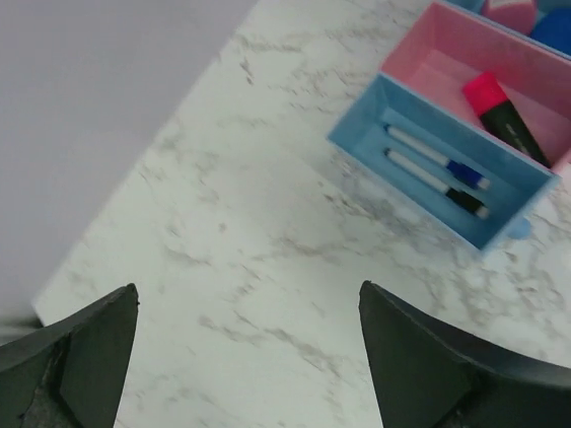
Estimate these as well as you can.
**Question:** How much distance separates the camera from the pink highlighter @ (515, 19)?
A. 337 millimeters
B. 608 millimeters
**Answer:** A. 337 millimeters

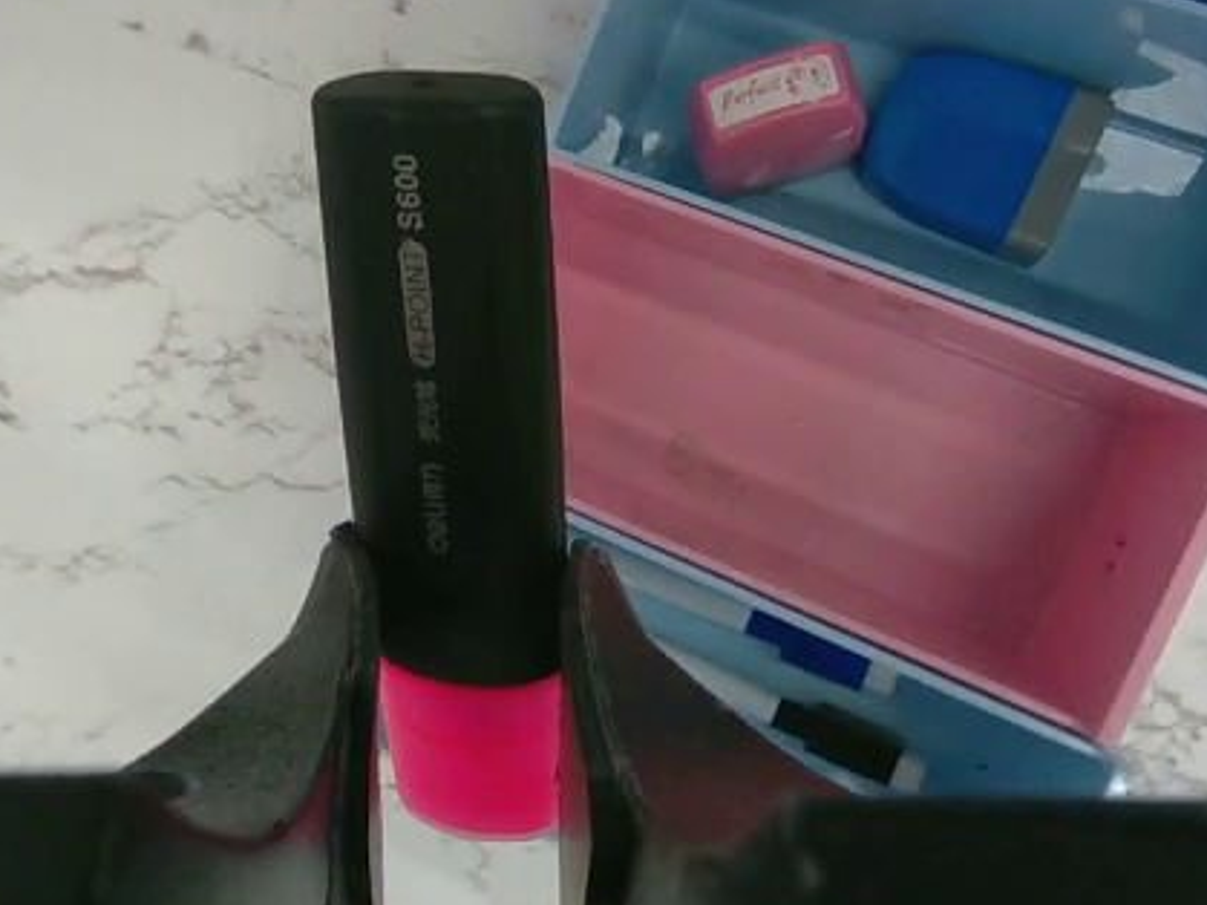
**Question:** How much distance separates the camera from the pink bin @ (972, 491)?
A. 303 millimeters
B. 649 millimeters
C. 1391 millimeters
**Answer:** A. 303 millimeters

